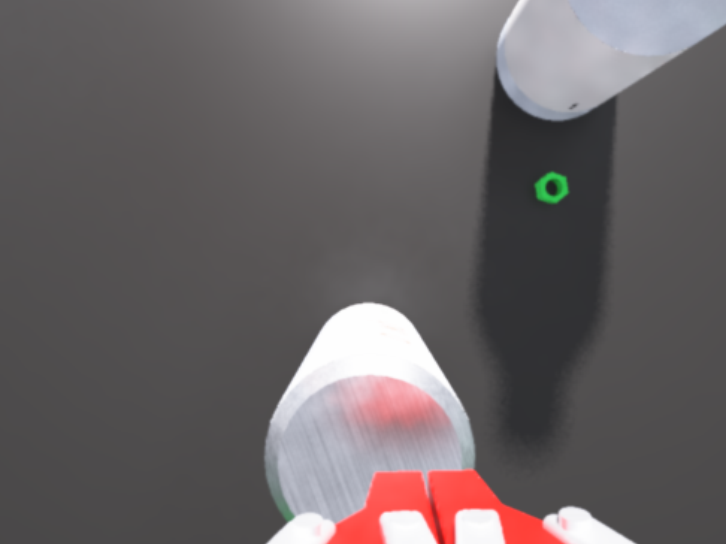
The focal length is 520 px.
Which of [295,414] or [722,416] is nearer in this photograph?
[295,414]

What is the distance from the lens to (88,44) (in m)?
0.256

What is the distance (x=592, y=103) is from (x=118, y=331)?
0.247 meters

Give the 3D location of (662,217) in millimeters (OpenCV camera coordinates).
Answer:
(149, -27, 257)

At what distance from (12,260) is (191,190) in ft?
0.310

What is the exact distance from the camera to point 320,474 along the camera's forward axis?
12.7cm

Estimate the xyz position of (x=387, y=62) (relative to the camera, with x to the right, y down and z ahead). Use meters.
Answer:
(0.012, -0.102, 0.255)

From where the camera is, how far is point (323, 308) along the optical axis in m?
0.260

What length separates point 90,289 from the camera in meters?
0.260

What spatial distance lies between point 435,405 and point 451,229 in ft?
0.475

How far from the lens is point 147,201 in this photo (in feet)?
0.848

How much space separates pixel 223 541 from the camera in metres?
0.265

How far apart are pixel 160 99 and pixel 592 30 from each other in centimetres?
19.3

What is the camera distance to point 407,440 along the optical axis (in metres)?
0.126

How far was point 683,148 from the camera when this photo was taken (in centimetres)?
25.5
